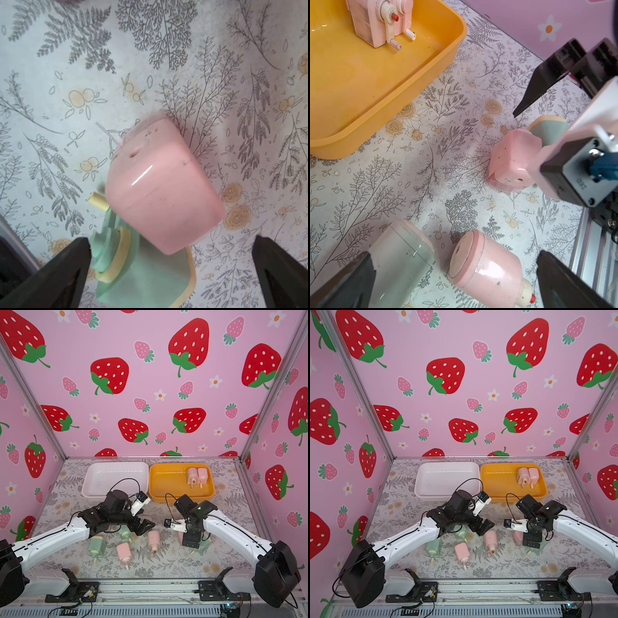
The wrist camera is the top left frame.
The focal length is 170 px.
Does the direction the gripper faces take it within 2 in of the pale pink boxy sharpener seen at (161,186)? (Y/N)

Y

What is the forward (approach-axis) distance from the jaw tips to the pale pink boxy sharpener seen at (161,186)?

13 mm

